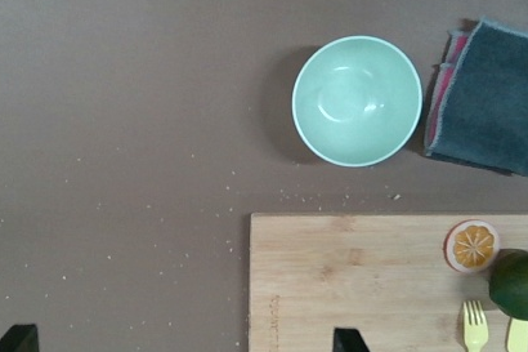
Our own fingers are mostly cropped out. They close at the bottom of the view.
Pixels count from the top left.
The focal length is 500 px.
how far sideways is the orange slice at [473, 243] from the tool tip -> About 27.5 cm to the right.
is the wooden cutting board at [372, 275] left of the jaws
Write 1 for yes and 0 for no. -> 0
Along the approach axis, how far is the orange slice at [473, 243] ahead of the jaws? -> That'd be 34.5 cm.
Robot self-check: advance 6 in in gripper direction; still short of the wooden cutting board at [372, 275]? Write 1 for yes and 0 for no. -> 1
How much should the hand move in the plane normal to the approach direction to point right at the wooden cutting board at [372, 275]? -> Move the gripper 17.2 cm to the right and 10.6 cm down.
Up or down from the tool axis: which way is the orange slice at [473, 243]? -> For pointing at the orange slice at [473, 243], the required vertical shift in the gripper's frame is down.
